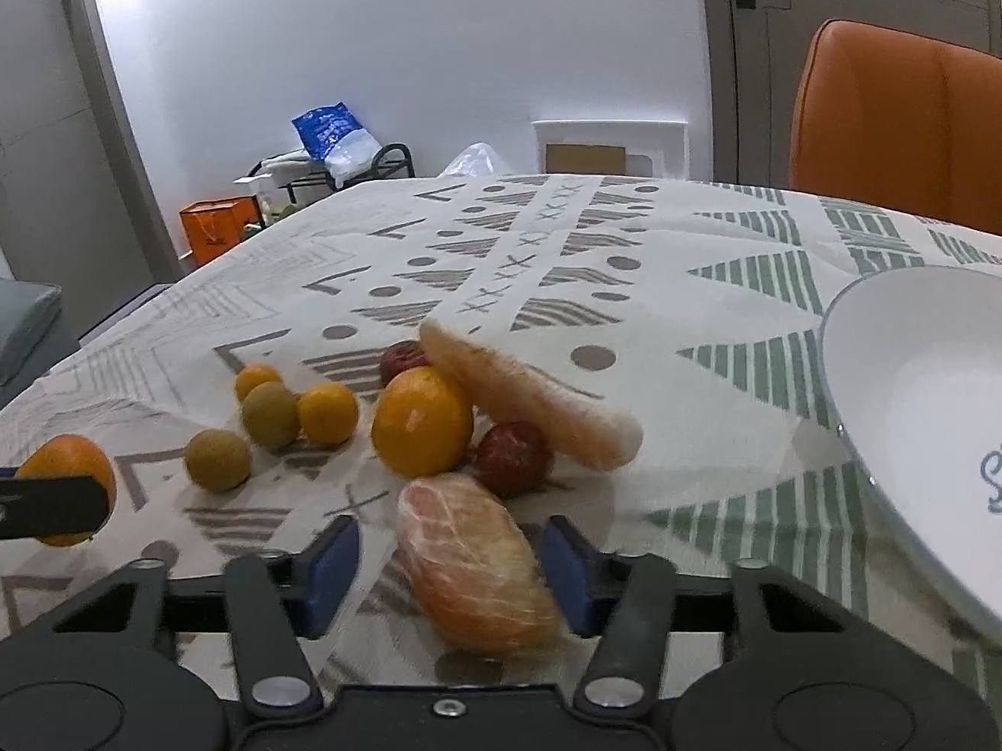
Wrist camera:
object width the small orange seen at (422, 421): 3 cm
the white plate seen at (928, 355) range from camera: 17 cm
